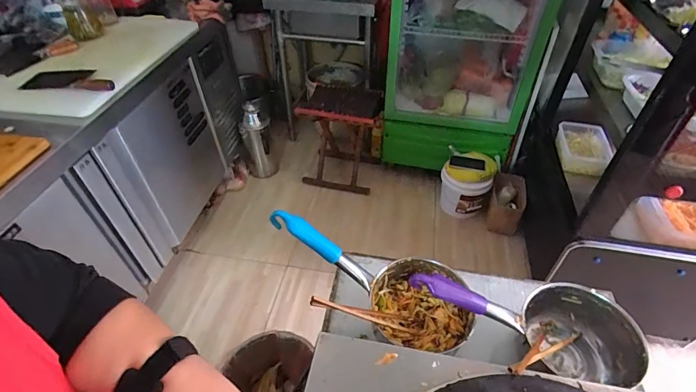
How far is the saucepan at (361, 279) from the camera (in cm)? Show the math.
Endpoints: (274, 210), (461, 345)
Actual size ≈ 36.6 cm
Size in the image = √((461 - 274)² + (345 - 210)²) = 231 px
Focal length ≈ 380 px
Distance = focal length × actual size / size in the image = 380 × 36.6 / 231 = 60.2 cm
